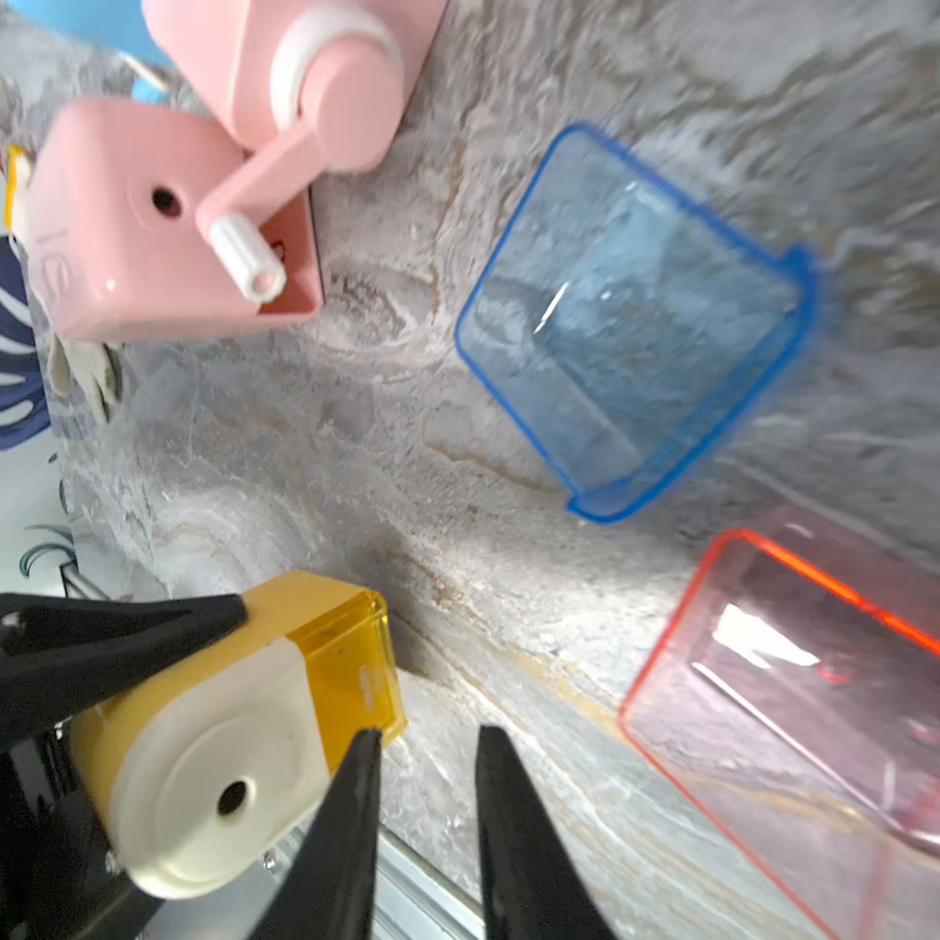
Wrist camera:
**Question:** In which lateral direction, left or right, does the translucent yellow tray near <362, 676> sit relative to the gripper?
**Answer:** left

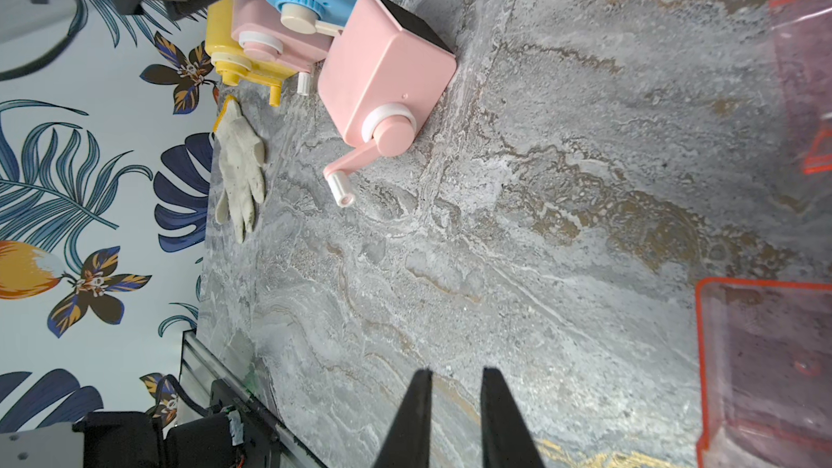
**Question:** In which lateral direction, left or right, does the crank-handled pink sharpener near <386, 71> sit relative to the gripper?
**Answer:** left

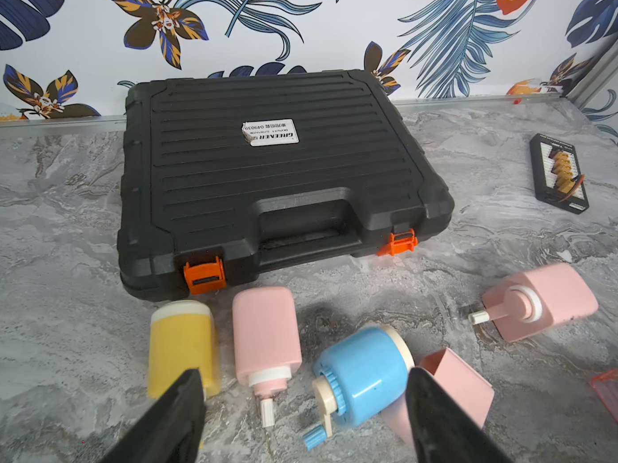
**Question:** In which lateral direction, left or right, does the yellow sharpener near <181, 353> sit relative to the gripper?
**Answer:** left

